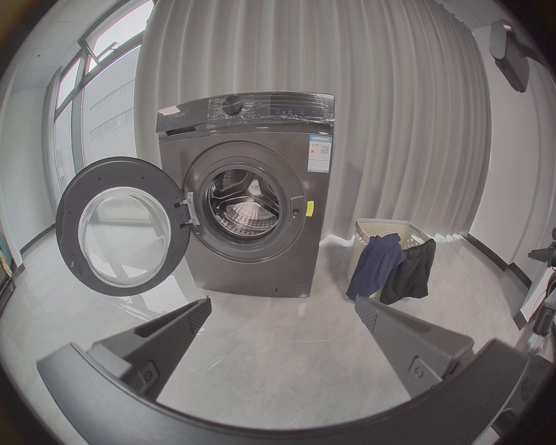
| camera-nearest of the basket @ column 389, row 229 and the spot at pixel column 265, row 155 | The spot at pixel column 265, row 155. |
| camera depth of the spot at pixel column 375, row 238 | 21.6 inches. |
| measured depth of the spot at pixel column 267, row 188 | 29.3 inches. |
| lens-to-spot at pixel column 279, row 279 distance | 25.6 inches. |
